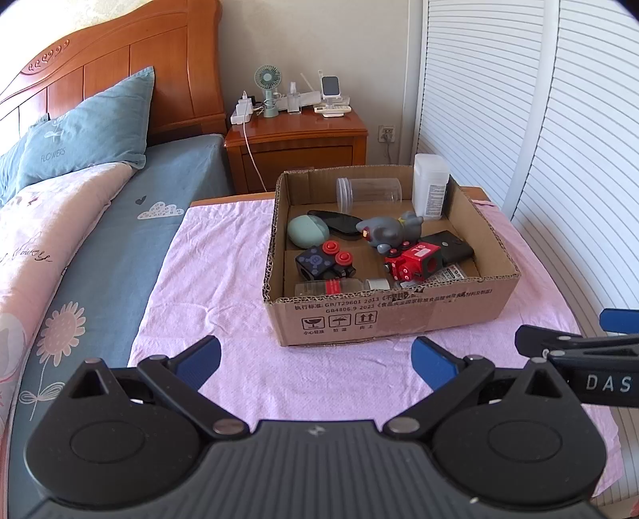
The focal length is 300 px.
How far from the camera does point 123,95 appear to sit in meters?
0.759

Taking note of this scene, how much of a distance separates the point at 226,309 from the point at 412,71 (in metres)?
1.295

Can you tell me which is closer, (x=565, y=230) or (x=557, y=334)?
(x=557, y=334)

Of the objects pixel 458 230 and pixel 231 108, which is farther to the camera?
pixel 231 108

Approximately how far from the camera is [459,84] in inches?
31.49

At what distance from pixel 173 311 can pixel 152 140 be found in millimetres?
986

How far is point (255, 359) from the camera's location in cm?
29.2

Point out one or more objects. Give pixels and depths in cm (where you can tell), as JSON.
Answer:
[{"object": "green egg-shaped case", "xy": [308, 234], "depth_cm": 36.7}, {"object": "clear jar", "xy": [370, 195]}, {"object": "red block toy", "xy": [415, 264], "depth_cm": 30.2}, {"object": "wooden nightstand", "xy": [296, 144], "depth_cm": 91.3}, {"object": "small fan", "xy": [268, 86], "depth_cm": 95.4}, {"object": "white bottle", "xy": [429, 186], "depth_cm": 37.6}]

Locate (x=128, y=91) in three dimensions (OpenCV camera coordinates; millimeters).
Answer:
(-675, -636, 771)

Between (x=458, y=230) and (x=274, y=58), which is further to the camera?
(x=274, y=58)

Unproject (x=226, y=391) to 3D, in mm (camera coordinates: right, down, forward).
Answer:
(-89, 122, 267)

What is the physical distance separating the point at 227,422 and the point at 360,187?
386mm

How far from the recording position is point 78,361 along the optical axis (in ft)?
1.191

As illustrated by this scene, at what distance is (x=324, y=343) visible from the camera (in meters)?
0.296

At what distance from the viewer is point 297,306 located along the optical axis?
248 millimetres

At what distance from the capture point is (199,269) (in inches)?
15.28

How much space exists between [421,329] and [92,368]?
0.285 meters

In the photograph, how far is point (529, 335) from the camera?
13.6 cm
